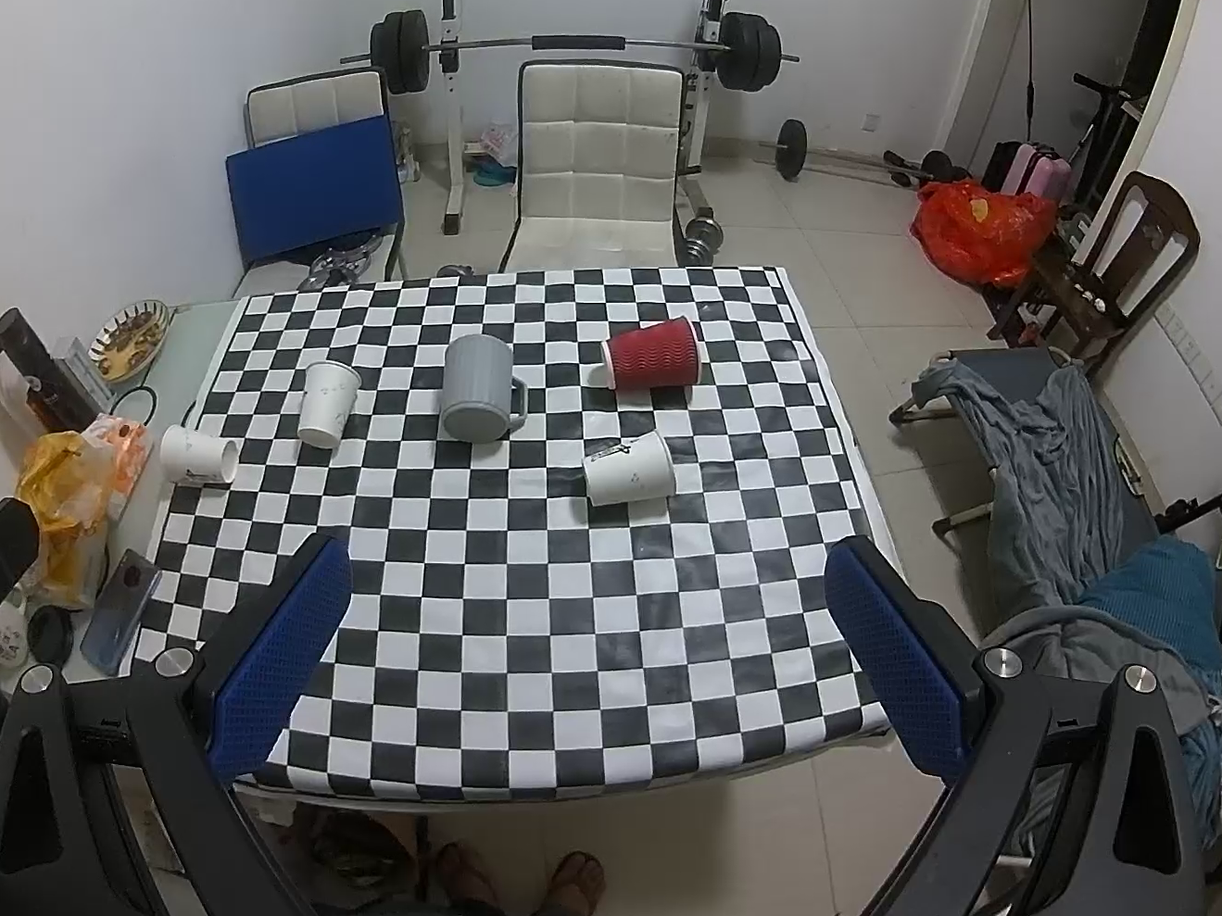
Q1. Which should a helper touch first if told to work through the objects from right to left in this photo, the phone or the grey mug?
A1. the grey mug

Q2. If the image were cropped to keep only x >= width / 2, would the phone be cut out?
A2. yes

